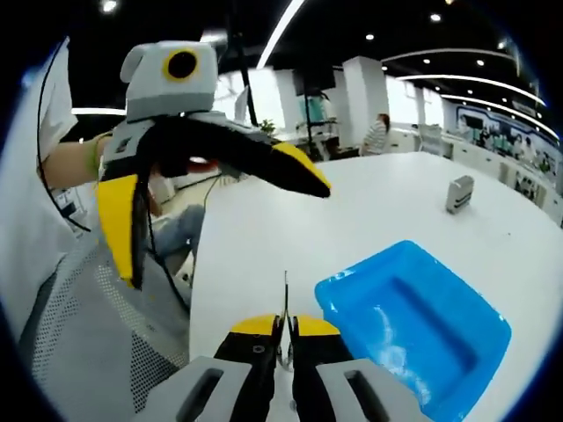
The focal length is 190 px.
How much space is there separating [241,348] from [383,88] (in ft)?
15.216

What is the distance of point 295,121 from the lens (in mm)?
4040

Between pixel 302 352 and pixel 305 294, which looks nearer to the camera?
pixel 302 352

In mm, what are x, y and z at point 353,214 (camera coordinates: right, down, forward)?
(130, -19, 332)

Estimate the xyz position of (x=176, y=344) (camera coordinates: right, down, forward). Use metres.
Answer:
(-0.123, 0.136, 0.154)

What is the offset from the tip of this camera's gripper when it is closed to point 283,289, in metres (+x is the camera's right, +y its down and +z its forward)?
(-0.005, 0.015, 0.088)

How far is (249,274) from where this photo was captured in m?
0.244

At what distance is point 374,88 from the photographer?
2.784 m

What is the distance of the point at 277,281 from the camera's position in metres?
0.226

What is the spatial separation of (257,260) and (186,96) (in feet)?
0.741

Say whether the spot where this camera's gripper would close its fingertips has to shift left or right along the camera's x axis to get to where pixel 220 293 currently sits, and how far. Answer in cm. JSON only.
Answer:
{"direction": "left", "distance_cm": 8.6}

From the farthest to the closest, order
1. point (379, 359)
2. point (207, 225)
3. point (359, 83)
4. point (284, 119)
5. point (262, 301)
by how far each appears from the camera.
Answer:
point (284, 119), point (359, 83), point (207, 225), point (262, 301), point (379, 359)

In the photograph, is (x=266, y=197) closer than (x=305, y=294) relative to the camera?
No

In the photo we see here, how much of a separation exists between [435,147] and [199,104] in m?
3.000

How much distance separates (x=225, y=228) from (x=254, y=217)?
0.064 metres

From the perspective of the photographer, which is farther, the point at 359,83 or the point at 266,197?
the point at 359,83

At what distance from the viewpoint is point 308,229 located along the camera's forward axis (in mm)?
313

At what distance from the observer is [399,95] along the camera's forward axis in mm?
3499

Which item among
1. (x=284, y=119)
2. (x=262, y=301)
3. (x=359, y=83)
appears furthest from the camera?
(x=284, y=119)

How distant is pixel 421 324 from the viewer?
127 millimetres

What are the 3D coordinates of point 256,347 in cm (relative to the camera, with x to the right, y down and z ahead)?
(-1.1, 5.1, 6.4)

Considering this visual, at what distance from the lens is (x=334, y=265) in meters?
0.233

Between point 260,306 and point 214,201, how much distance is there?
0.404 m

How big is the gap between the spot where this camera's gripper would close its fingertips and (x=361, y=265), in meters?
0.077

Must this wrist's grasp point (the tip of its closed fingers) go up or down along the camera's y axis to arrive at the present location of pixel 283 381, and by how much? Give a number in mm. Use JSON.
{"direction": "down", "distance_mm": 72}

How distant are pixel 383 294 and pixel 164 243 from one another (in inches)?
41.14

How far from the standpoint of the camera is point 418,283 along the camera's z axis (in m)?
0.152
